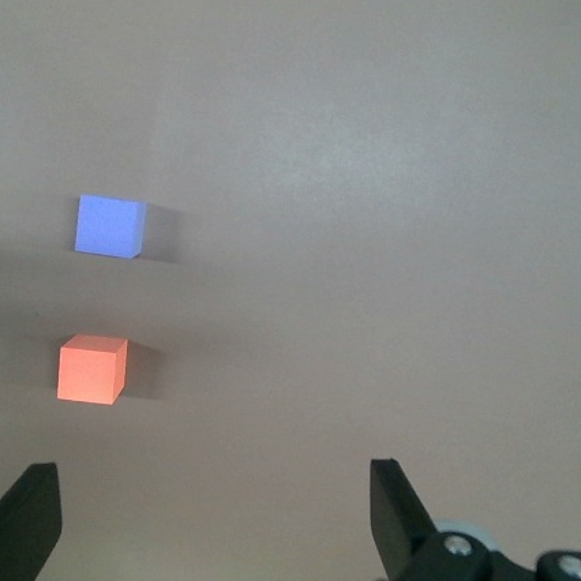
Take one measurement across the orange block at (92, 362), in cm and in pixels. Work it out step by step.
Physical span ≈ 7.6 cm
Edges: (90, 402), (95, 335)
Span in pixels = sqrt((95 - 90)^2 + (402 - 335)^2) = 67 px
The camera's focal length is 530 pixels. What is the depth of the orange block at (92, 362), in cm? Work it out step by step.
Depth = focal length * physical span / span in pixels = 530 * 7.6 / 67 = 60.1 cm
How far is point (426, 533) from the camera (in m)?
0.114
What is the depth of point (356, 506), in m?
0.677
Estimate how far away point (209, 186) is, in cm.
61.1
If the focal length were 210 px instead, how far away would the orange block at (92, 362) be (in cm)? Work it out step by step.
Depth = focal length * physical span / span in pixels = 210 * 7.6 / 67 = 23.8 cm
